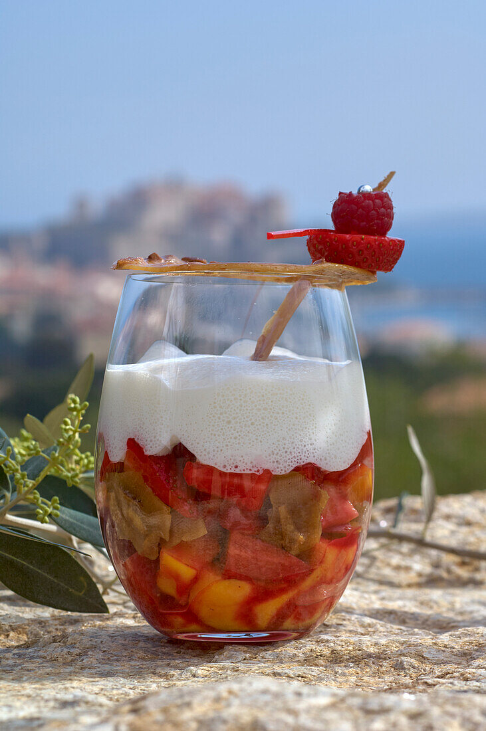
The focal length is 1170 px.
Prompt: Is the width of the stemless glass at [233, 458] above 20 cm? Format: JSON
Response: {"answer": false}

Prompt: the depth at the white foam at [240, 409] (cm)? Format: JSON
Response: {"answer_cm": 34.5}

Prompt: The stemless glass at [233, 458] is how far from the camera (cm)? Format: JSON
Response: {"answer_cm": 34.3}

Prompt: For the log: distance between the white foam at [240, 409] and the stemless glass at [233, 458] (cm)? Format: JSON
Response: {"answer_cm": 1.5}

